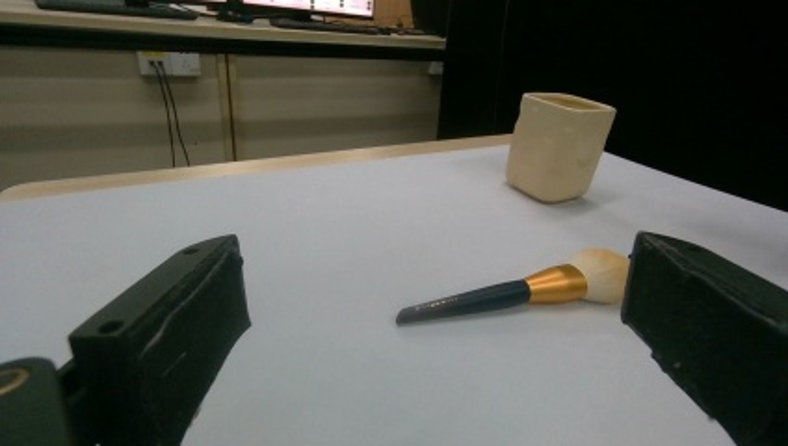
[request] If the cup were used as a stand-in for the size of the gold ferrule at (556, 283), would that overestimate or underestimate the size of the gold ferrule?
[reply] Overestimate
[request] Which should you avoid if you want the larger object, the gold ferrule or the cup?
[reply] The gold ferrule
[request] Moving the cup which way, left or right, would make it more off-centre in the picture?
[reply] Right
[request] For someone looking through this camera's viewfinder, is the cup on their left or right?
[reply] Right
